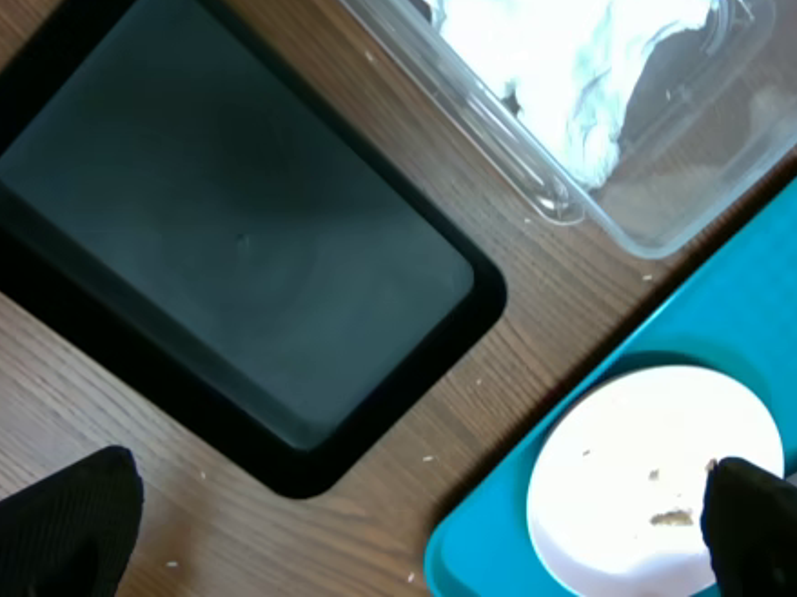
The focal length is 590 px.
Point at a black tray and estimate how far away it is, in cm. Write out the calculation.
Location: (151, 187)
Opposite edges: (14, 60), (390, 424)
Size in the image = sqrt((390 - 14)^2 + (424 - 60)^2) = 523 px
Actual size ≈ 29.4 cm
Distance from the camera = focal length * actual size / size in the image = 590 * 29.4 / 523 = 33.2 cm
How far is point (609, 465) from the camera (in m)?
0.409
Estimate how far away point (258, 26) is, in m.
0.321
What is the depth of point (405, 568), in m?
0.416
